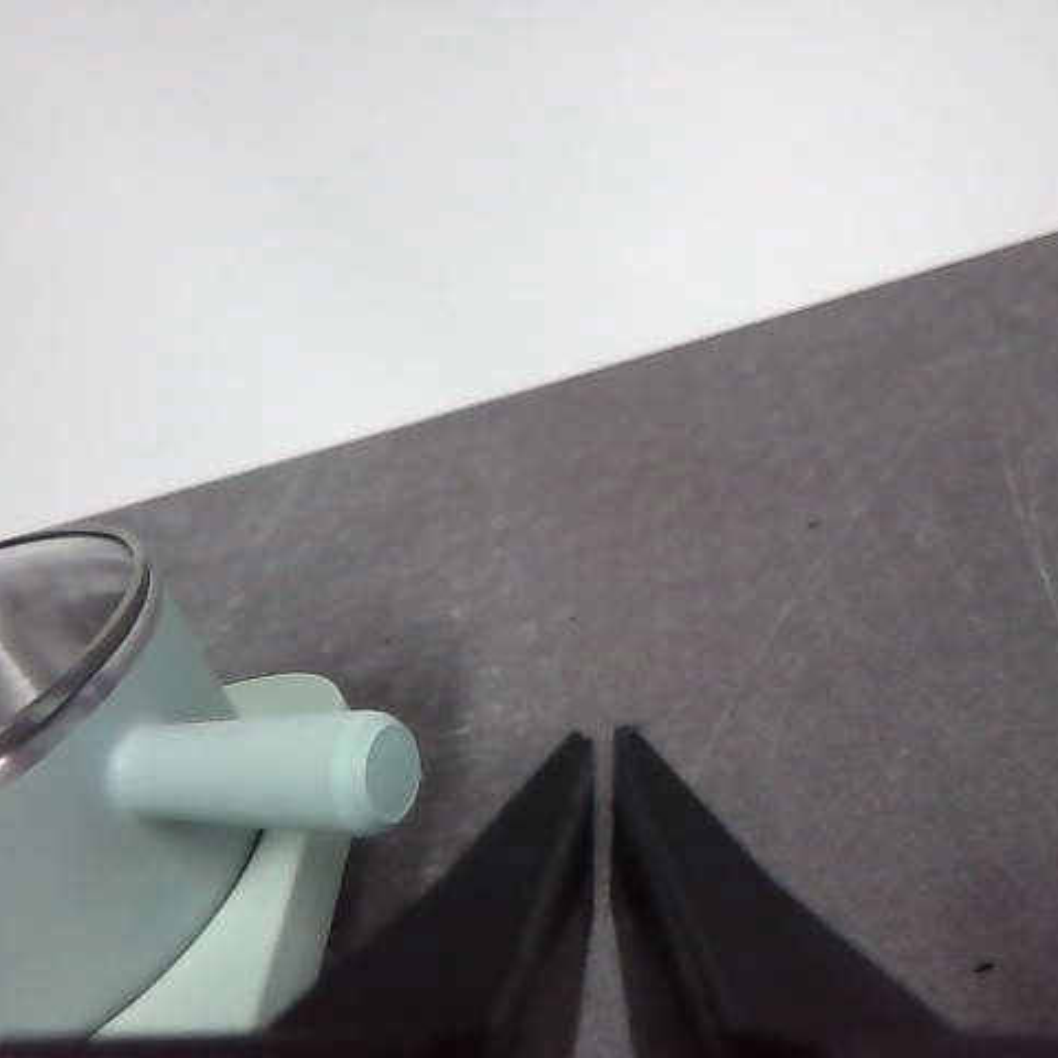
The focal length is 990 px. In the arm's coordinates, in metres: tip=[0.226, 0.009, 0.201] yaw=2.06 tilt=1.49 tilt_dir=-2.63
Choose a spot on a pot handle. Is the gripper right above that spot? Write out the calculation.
Pot handle: at (267, 774)
Where the gripper would land: below the image
Offset right in the image ≈ -0.110 m
Offset up in the image ≈ 0.104 m
Image right, in the arm's axes = (cos(yaw), sin(yaw)) = (cos(2.06), sin(2.06)) = (-0.470, 0.883)
Image up, in the arm's axes = (-sin(yaw), cos(yaw)) = (-0.883, -0.470)
Move = offset right × image right + offset up × image up = -0.110 × (-0.470, 0.883) + 0.104 × (-0.883, -0.470) = (-0.040, -0.146) m
Goal = tip + move = (0.226, 0.009) + (-0.040, -0.146) = (0.186, -0.137) m
Length of the move = √((-0.040)² + (-0.146)²) = 0.151 m
Lined up (within 0.02 m)? 0.151 ≥ 0.02, so no
